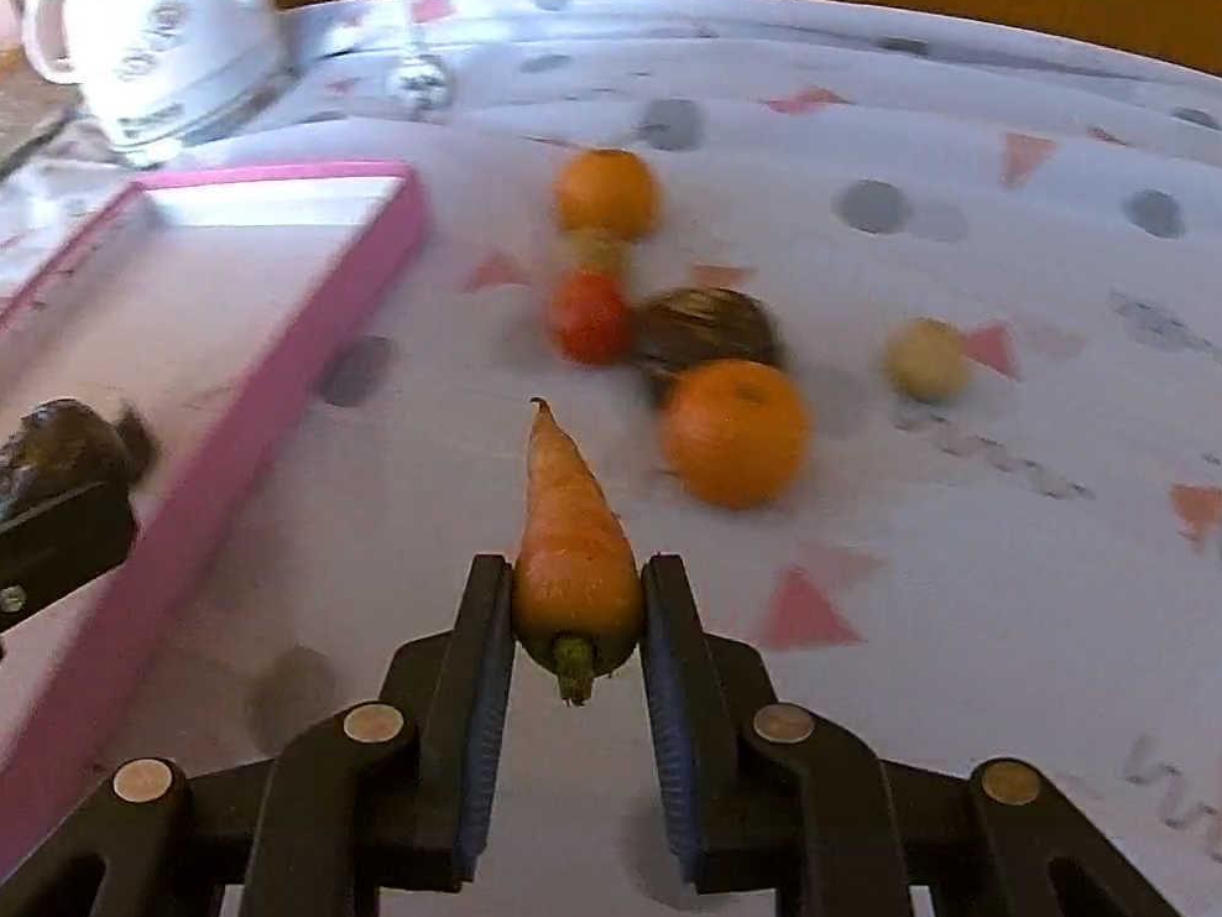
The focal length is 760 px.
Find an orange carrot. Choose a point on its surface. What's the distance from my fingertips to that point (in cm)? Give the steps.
Where the fingertips would meet: at (579, 582), depth: about 12.9 cm
Orange carrot: at (580, 607), depth: about 10.5 cm
Forward = object depth - fingertip depth = 10.5 - 12.9 = -2.4 cm
Right of the fingertips: about 0.0 cm
Down from the fingertips: about -0.3 cm
Straight-line distance = sqrt(forward^2 + right^2 + down^2) = sqrt((-2.4)^2 + 0.0^2 + (-0.3)^2) = 2.4 cm
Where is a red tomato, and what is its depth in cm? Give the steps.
Location: (588, 317)
Edges: (587, 269), (587, 364)
Size in the image = 364 - 269 = 95 px
Actual size: about 3.0 cm
Depth = focal length * actual size / size in the image = 760 * 3.0 / 95 = 24.0 cm
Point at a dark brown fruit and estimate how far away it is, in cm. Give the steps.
Location: (684, 328)
Edges: (633, 357), (768, 316)
Size in the image = sqrt((768 - 633)^2 + (357 - 316)^2) = 141 px
Actual size: about 4.3 cm
Depth = focal length * actual size / size in the image = 760 * 4.3 / 141 = 23.2 cm
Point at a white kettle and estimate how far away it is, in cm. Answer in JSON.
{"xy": [168, 32], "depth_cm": 39.4}
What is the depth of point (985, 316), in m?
0.242
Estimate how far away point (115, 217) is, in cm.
34.4
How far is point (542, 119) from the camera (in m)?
0.353
